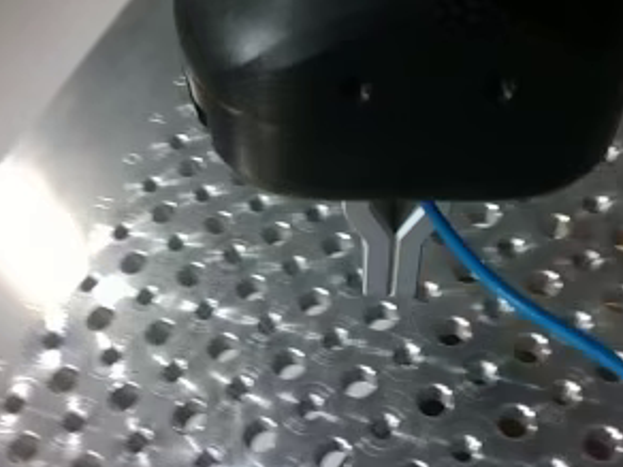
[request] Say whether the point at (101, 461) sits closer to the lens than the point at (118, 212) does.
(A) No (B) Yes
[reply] (B) Yes
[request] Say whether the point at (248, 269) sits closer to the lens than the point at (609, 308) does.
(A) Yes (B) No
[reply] (B) No
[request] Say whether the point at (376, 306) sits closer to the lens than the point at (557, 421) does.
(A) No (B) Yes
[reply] (A) No
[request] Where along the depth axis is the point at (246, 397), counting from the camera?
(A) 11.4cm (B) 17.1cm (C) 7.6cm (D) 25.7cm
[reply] (B) 17.1cm
